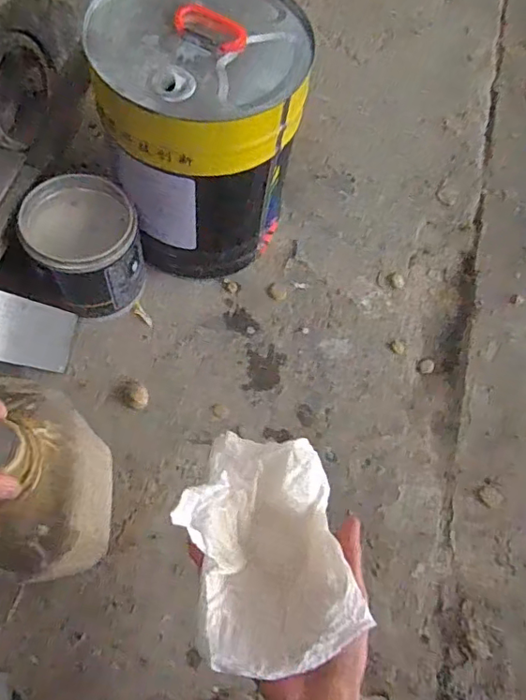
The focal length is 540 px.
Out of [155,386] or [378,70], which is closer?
[155,386]

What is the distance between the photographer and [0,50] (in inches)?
26.29

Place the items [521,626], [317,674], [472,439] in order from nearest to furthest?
1. [317,674]
2. [521,626]
3. [472,439]

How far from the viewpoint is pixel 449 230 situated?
3.226ft

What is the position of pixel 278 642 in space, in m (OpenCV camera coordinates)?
(0.011, 0.199, 0.372)

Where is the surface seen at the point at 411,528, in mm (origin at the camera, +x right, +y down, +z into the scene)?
(205, 248, 753)

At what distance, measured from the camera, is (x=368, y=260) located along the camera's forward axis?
92.5 centimetres

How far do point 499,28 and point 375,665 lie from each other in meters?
1.305

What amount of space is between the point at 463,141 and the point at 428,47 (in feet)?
0.858

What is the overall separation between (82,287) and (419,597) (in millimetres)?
633

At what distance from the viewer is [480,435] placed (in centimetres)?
82.3

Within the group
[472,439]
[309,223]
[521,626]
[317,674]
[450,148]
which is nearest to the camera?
[317,674]

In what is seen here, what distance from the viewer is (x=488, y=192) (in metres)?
1.022

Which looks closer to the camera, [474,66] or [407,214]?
[407,214]

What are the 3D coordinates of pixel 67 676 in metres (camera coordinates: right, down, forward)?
(-0.230, 0.384, 0.641)

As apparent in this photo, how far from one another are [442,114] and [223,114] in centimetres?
67.0

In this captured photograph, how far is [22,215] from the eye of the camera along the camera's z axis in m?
0.712

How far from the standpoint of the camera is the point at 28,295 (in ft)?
2.403

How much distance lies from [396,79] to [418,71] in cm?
5.6

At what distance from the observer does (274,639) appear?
1.228ft

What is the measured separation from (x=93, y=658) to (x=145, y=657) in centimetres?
6.2

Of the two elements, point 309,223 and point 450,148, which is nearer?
point 309,223

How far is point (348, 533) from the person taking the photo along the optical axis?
0.417m
